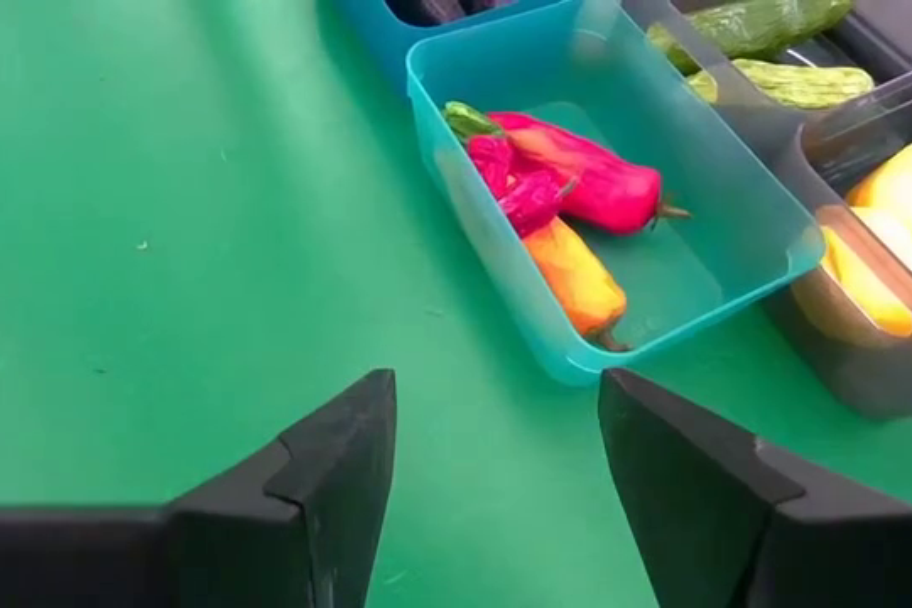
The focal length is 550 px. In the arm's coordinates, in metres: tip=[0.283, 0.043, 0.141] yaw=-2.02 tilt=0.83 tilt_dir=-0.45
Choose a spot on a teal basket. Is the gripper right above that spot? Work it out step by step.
Teal basket: pixel (561, 61)
Spot straight below the gripper: (472, 500)
Offset right in the image ≈ 0.057 m
Offset up in the image ≈ 0.244 m
Image right, in the arm's axes = (cos(yaw), sin(yaw)) = (cos(-2.02), sin(-2.02)) = (-0.434, -0.901)
Image up, in the arm's axes = (-sin(yaw), cos(yaw)) = (0.901, -0.434)
Move = offset right · image right + offset up · image up = 0.057 · (-0.434, -0.901) + 0.244 · (0.901, -0.434) = (0.195, -0.157) m
New position = tip + move = (0.283, 0.043) + (0.195, -0.157) = (0.478, -0.114) m
Distance to move = √(0.195² + (-0.157)²) = 0.250 m
Lined up (within 0.02 m)? 0.250 ≥ 0.02, so no
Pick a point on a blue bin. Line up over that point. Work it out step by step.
Blue bin: pixel (389, 34)
Spot straight below the gripper: (472, 500)
Offset right in the image ≈ -0.043 m
Offset up in the image ≈ 0.242 m
Image right, in the arm's axes = (cos(yaw), sin(yaw)) = (cos(-2.02), sin(-2.02)) = (-0.434, -0.901)
Image up, in the arm's axes = (-sin(yaw), cos(yaw)) = (0.901, -0.434)
Move = offset right · image right + offset up · image up = -0.043 · (-0.434, -0.901) + 0.242 · (0.901, -0.434) = (0.237, -0.066) m
New position = tip + move = (0.283, 0.043) + (0.237, -0.066) = (0.520, -0.023) m
Distance to move = √(0.237² + (-0.066)²) = 0.246 m
Already lined up (within 0.02 m)? 0.246 ≥ 0.02, so no
